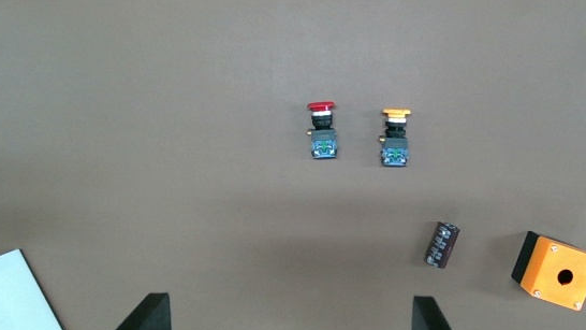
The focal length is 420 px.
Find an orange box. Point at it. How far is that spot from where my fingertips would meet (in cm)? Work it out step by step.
Where the fingertips would meet: at (295, 306), depth ≈ 16.4 cm
Orange box: at (557, 272), depth ≈ 54.8 cm
Forward = object depth - fingertip depth = 54.8 - 16.4 = 38.4 cm
Right of the fingertips ≈ 32.4 cm
Down from the fingertips ≈ 9.6 cm
Straight-line distance = √(forward² + right² + down²) = √(38.4² + 32.4² + 9.6²) = 51.2 cm
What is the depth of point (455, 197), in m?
0.606
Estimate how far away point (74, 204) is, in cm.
61.9
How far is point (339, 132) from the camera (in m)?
0.601
